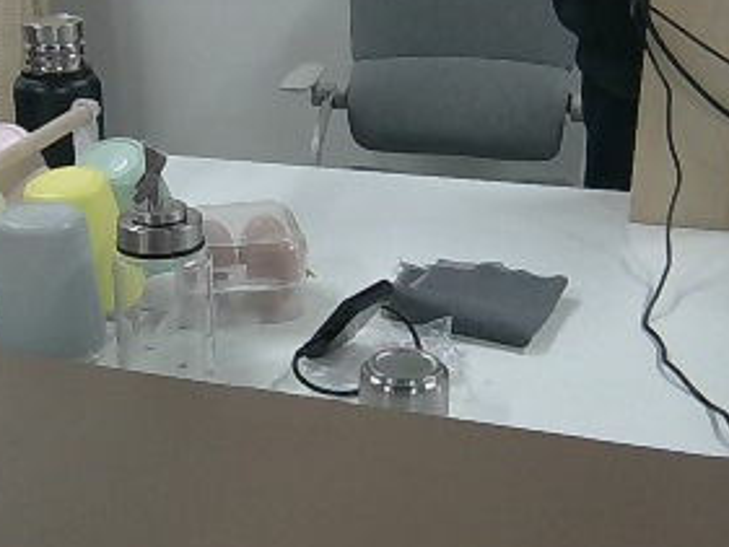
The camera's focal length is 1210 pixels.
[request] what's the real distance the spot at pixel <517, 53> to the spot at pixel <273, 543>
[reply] 189.9 centimetres.
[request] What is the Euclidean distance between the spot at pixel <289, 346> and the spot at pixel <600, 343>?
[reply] 23.3 centimetres.
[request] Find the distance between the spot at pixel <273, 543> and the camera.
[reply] 50.7 centimetres.
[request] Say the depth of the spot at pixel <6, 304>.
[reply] 69.1 centimetres.
